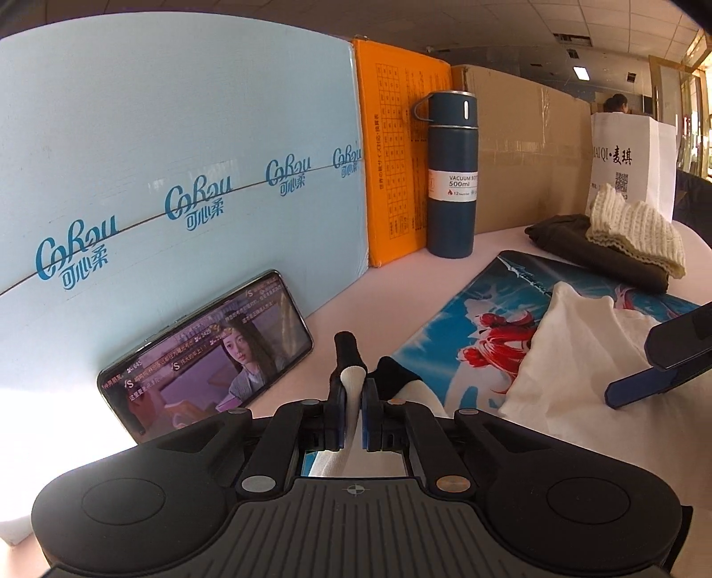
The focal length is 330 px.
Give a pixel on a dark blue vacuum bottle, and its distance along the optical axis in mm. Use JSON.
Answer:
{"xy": [451, 174], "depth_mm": 374}

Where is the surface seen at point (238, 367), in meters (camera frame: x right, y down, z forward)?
(-0.082, 0.042, 0.217)

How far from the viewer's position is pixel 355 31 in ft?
11.880

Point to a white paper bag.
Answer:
(632, 159)

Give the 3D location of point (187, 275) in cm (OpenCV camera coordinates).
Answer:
(-11.0, -2.0, 19.4)

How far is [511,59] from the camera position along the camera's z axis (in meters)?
4.083

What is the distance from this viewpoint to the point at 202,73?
15.8 cm

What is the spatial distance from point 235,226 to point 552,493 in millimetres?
229

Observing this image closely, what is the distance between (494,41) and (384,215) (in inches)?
219.29

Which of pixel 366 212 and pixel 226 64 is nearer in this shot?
pixel 226 64

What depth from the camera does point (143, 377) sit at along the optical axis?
0.165m

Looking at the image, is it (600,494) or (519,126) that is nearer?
(600,494)

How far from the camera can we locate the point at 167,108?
0.486 ft

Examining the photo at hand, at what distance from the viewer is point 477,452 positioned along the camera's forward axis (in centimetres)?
7.2

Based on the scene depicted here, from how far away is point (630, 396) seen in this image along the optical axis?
154 mm

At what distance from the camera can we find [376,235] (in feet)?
1.291

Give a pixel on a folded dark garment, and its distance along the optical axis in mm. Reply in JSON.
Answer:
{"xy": [596, 248], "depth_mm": 367}

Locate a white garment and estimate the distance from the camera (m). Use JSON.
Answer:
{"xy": [573, 355], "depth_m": 0.222}

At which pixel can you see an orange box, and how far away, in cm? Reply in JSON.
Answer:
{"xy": [400, 146], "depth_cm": 37.7}

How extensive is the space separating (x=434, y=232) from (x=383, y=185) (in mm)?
98

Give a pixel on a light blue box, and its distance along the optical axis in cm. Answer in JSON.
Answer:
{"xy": [177, 155], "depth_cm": 16.6}

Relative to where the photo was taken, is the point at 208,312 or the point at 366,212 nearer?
the point at 208,312

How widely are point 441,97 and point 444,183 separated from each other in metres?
0.110
